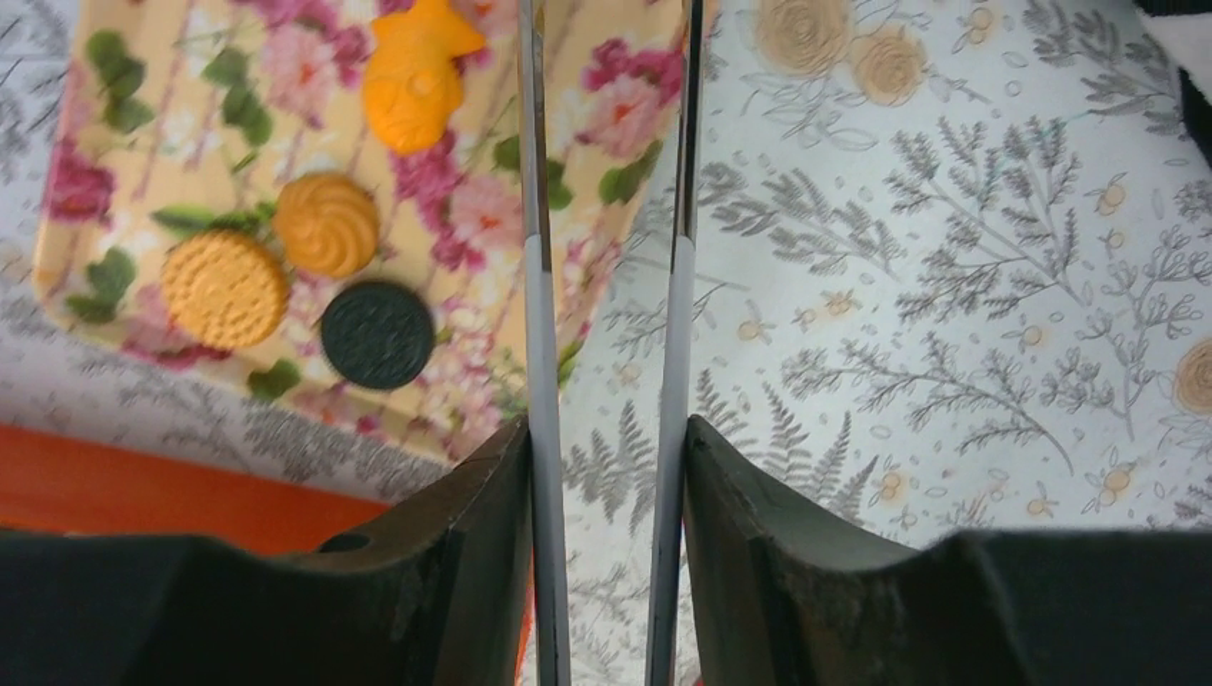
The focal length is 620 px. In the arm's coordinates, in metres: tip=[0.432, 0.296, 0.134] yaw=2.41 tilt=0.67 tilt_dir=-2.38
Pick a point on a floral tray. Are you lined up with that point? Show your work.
Floral tray: pixel (212, 100)
Spot straight below the gripper: (596, 331)
Error right in the picture ≈ -0.150 m
Error up in the picture ≈ 0.097 m
Picture right, in the arm's axes = (cos(yaw), sin(yaw)) = (cos(2.41), sin(2.41)) = (-0.744, 0.668)
Picture up, in the arm's axes = (-sin(yaw), cos(yaw)) = (-0.668, -0.744)
Move = error right × picture right + error up × picture up = -0.150 × (-0.744, 0.668) + 0.097 × (-0.668, -0.744) = (0.047, -0.172) m
New position = tip + move = (0.432, 0.296) + (0.047, -0.172) = (0.479, 0.124) m
Distance to move = √(0.047² + (-0.172)²) = 0.178 m
Lined up (within 0.02 m)? 0.178 ≥ 0.02, so no
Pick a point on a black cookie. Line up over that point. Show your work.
Black cookie: pixel (376, 322)
Spot straight below the gripper: (596, 331)
Error right in the picture ≈ -0.090 m
Error up in the picture ≈ 0.009 m
Picture right, in the arm's axes = (cos(yaw), sin(yaw)) = (cos(2.41), sin(2.41)) = (-0.744, 0.668)
Picture up, in the arm's axes = (-sin(yaw), cos(yaw)) = (-0.668, -0.744)
Move = error right × picture right + error up × picture up = -0.090 × (-0.744, 0.668) + 0.009 × (-0.668, -0.744) = (0.061, -0.067) m
New position = tip + move = (0.432, 0.296) + (0.061, -0.067) = (0.493, 0.229) m
Distance to move = √(0.061² + (-0.067)²) = 0.091 m
Already lined up (within 0.02 m)? 0.091 ≥ 0.02, so no
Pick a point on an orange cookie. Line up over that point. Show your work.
Orange cookie: pixel (225, 285)
Spot straight below the gripper: (596, 331)
Error right in the picture ≈ -0.149 m
Error up in the picture ≈ 0.026 m
Picture right, in the arm's axes = (cos(yaw), sin(yaw)) = (cos(2.41), sin(2.41)) = (-0.744, 0.668)
Picture up, in the arm's axes = (-sin(yaw), cos(yaw)) = (-0.668, -0.744)
Move = error right × picture right + error up × picture up = -0.149 × (-0.744, 0.668) + 0.026 × (-0.668, -0.744) = (0.093, -0.119) m
New position = tip + move = (0.432, 0.296) + (0.093, -0.119) = (0.525, 0.177) m
Distance to move = √(0.093² + (-0.119)²) = 0.151 m
Already lined up (within 0.02 m)? 0.151 ≥ 0.02, so no
